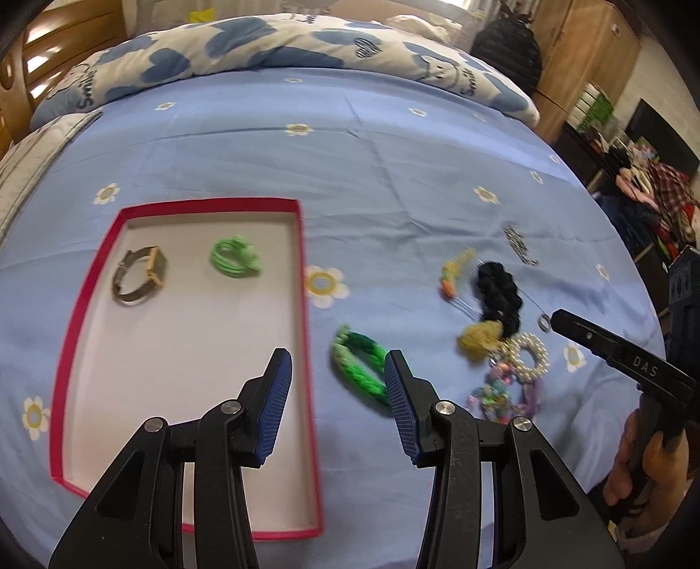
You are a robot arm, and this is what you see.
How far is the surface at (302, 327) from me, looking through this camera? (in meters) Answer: about 0.211 m
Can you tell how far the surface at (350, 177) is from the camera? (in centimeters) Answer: about 33.8 cm
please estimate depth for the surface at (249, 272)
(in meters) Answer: about 0.237 m
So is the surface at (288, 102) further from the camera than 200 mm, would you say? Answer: yes
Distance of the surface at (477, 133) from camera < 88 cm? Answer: yes
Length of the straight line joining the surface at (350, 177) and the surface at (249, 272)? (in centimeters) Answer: about 19.3 cm
